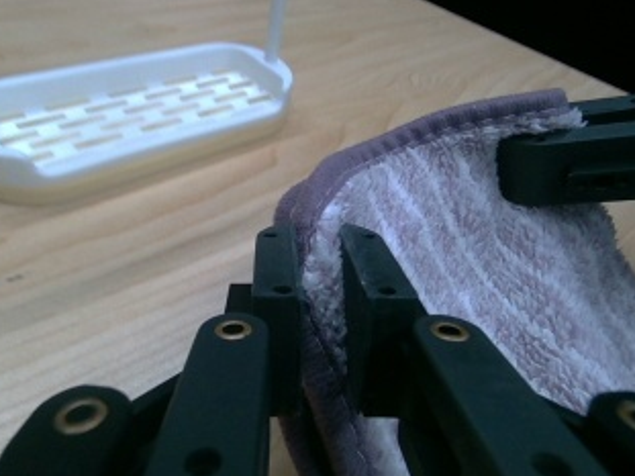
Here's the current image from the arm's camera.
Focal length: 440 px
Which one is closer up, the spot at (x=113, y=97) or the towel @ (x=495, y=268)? the towel @ (x=495, y=268)
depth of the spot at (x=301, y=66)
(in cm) approx. 31.5 centimeters
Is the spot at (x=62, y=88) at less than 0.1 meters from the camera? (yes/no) no
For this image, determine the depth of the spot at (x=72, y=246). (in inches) approx. 6.4 inches
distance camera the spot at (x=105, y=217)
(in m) approx. 0.175 meters
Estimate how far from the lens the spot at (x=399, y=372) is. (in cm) approx. 7.7 centimeters
